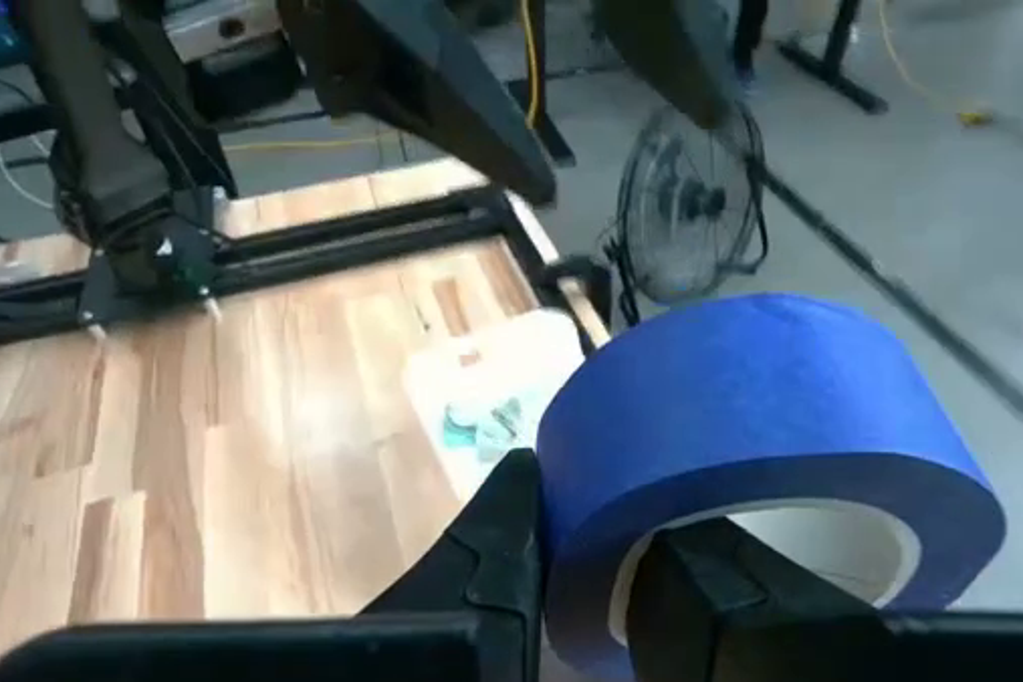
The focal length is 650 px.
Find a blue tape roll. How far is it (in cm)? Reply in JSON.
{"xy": [753, 404], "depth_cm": 7.1}
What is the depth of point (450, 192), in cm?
75.8
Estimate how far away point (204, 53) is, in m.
0.165
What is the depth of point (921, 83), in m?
2.876
